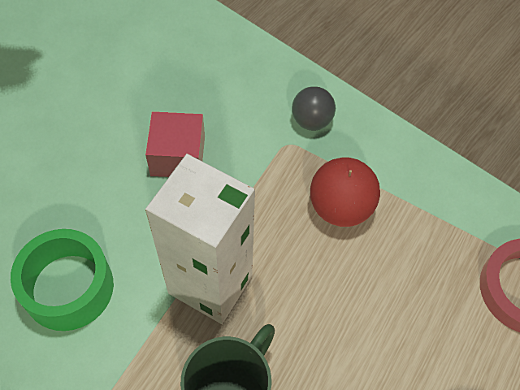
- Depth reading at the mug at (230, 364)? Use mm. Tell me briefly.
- That's 692 mm.
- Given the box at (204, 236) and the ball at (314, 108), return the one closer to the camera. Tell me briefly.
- The box, I think.
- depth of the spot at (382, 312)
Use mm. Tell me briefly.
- 738 mm or so.
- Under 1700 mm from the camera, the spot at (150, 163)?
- Yes.
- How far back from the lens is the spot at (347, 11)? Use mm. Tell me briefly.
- 1970 mm from the camera.
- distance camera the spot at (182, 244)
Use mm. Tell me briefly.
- 588 mm or so.
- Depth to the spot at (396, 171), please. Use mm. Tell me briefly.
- It's 825 mm away.
